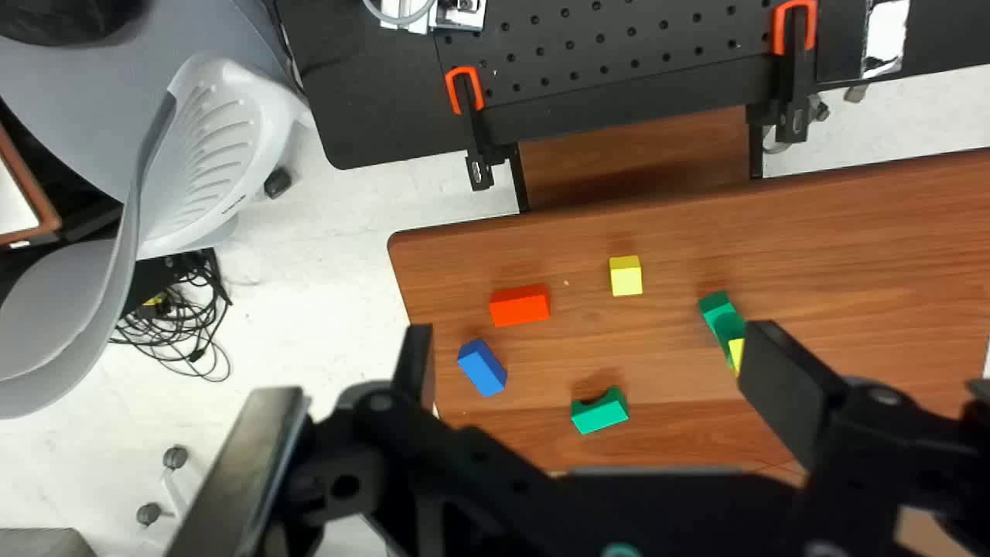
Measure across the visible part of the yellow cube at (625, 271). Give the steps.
Actual size ≈ 4.1 cm
Endpoints: (624, 256), (627, 294)
Size in pixels = √((627 - 624)² + (294 - 256)²) = 38 px
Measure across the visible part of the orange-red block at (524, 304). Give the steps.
Actual size ≈ 6.7 cm
Endpoints: (489, 310), (549, 301)
Size in pixels = √((549 - 489)² + (310 - 301)²) = 61 px
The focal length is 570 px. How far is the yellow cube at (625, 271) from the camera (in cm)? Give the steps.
Depth = focal length · actual size / size in pixels = 570 · 4.1 / 38 = 61.5 cm
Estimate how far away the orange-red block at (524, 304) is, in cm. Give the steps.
Depth = focal length · actual size / size in pixels = 570 · 6.7 / 61 = 62.6 cm
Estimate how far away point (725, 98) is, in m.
0.488
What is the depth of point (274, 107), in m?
0.589
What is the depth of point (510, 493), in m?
0.083
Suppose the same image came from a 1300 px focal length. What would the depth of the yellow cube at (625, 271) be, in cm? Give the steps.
Depth = focal length · actual size / size in pixels = 1300 · 4.1 / 38 = 140.3 cm
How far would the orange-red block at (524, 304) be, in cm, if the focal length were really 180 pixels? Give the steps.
Depth = focal length · actual size / size in pixels = 180 · 6.7 / 61 = 19.8 cm
